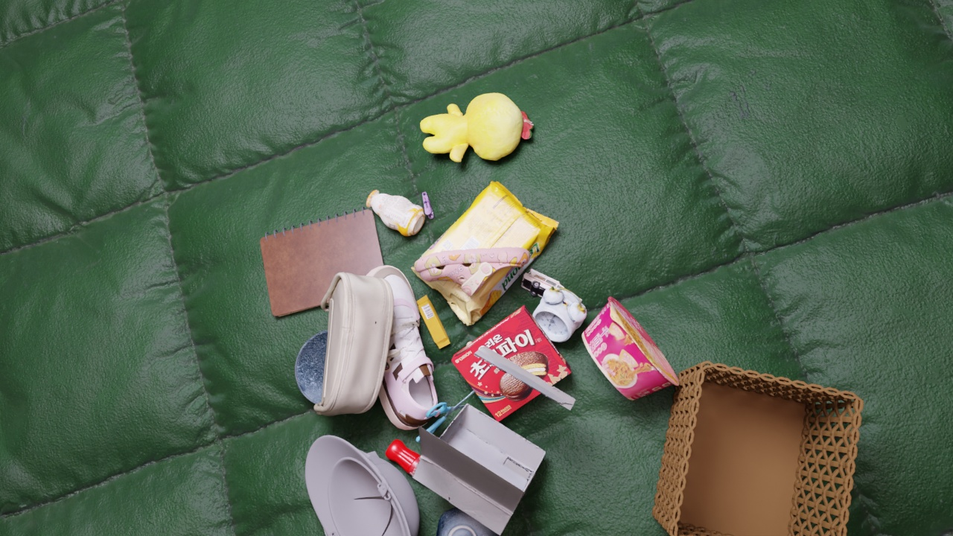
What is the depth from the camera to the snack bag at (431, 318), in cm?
124.1
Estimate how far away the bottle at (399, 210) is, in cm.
127.3
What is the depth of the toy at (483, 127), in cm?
127.3
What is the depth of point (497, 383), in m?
1.146
